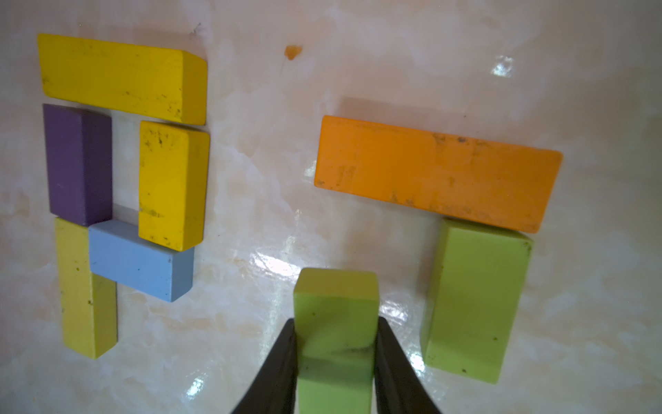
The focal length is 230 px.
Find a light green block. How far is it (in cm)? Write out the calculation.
Location: (476, 301)
Edge pixels: (457, 373), (489, 225)
Apparent size = √((489 − 457)² + (373 − 225)²) = 151 px
Actual size ≈ 6.2 cm
Depth = focal length × actual size / apparent size = 230 × 6.2 / 151 = 9.4 cm
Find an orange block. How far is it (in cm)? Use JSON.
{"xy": [437, 171], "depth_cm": 9.0}
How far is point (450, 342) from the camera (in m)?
0.099
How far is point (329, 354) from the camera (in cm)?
8.3
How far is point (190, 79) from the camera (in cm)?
11.0
